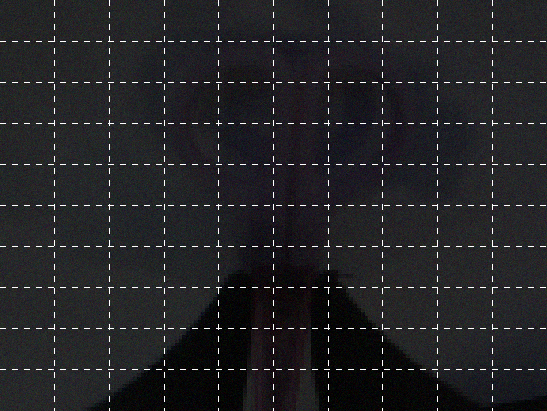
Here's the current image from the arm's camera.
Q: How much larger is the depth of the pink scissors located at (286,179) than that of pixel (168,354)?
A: 2.6 cm
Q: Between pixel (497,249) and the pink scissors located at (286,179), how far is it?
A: 7.0 cm
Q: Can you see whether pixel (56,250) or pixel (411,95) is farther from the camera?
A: pixel (56,250)
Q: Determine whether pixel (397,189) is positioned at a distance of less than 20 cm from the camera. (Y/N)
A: Y
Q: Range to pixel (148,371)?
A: 7.3 cm
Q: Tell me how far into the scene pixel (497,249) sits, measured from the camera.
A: 12.6 cm
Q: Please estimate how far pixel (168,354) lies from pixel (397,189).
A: 7.0 cm
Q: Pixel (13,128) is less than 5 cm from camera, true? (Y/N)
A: N
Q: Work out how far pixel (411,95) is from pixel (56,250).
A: 10.6 cm
